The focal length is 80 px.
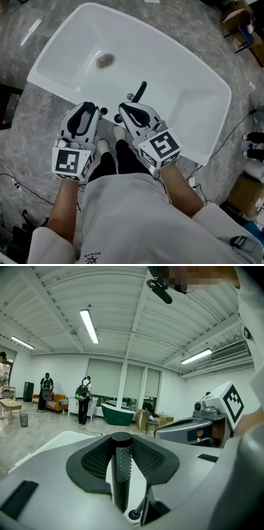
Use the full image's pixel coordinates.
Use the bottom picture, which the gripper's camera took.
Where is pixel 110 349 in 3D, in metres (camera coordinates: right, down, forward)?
(-0.820, -1.967, 2.772)

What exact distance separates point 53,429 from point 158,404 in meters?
3.827

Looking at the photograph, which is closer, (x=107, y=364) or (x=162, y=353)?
(x=162, y=353)

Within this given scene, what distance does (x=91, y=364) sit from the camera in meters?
2.955

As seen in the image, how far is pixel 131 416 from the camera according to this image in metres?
2.728

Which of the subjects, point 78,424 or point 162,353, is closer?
point 78,424

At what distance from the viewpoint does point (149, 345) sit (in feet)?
7.578

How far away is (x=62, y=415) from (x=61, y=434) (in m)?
2.330

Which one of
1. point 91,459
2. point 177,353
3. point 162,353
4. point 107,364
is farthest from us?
point 107,364

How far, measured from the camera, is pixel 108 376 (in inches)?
123.52

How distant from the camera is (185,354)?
227.8 centimetres

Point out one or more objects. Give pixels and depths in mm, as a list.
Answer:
- green tub [117,412]: 2446 mm

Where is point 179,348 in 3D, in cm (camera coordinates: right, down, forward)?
(135.5, -135.5, 184.3)

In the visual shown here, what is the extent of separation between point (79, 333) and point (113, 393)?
8.325ft

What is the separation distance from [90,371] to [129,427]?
9.132ft

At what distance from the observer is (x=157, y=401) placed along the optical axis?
3597 mm

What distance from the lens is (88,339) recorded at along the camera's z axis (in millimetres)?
2079

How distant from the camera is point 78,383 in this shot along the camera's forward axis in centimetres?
279.0
